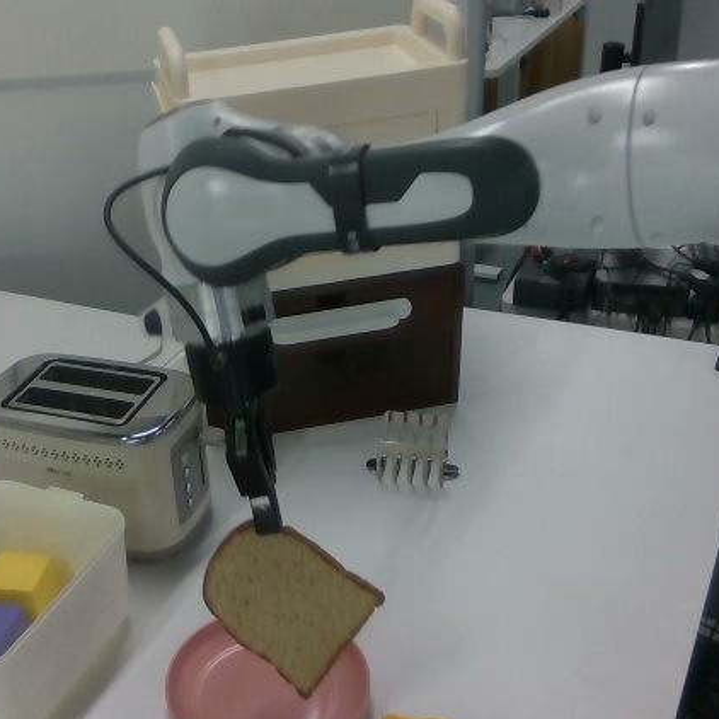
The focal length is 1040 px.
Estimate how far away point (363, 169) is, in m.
0.647
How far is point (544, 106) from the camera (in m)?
0.630
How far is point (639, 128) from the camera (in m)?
0.600
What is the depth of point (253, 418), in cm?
86.3
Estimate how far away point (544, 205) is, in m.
0.627
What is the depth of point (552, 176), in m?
0.620
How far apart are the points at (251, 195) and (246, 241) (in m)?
0.031
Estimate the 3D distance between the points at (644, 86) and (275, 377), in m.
0.365
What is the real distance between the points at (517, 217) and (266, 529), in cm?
37.6
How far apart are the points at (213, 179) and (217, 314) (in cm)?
15.9
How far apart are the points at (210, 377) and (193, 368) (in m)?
0.021
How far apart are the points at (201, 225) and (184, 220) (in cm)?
1.3
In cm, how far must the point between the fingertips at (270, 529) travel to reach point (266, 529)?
1.7
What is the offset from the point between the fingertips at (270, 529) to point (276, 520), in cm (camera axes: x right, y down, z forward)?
0.5, -0.9, -1.4
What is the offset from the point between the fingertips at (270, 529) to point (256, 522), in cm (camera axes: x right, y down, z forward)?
-1.2, -0.7, -1.0
